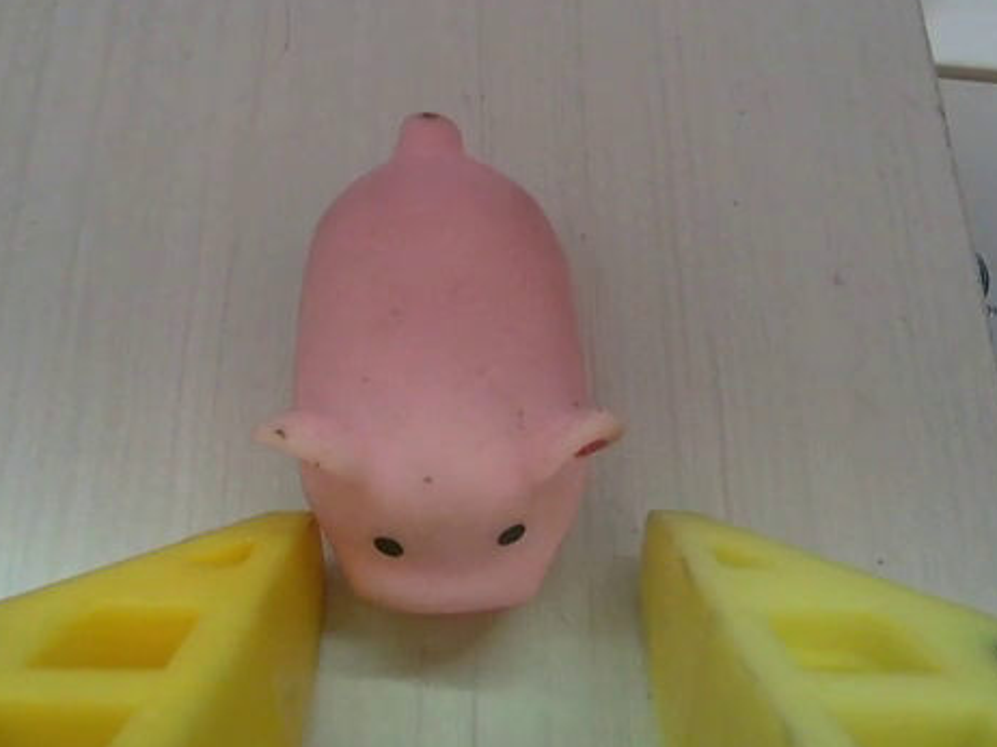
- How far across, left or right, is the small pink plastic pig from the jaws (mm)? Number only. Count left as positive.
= 5
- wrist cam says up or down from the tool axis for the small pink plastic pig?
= up
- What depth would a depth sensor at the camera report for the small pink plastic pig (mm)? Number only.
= 77
